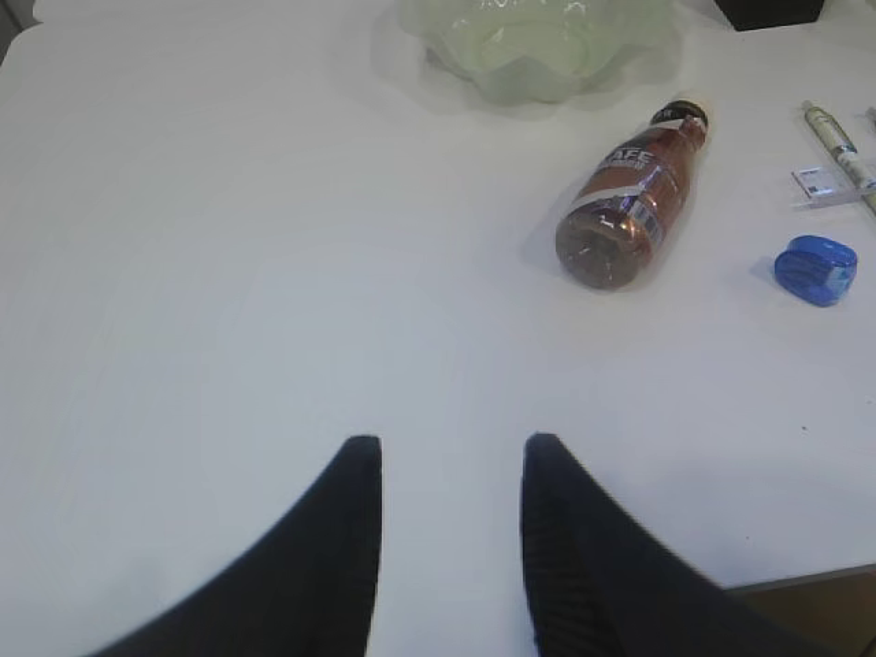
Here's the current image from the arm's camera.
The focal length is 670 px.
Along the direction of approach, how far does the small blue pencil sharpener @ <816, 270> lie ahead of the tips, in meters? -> 0.271 m.
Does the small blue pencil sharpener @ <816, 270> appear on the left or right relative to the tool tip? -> Right.
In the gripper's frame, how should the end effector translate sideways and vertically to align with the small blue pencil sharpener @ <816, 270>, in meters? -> 0.212 m to the right, 0.048 m down.
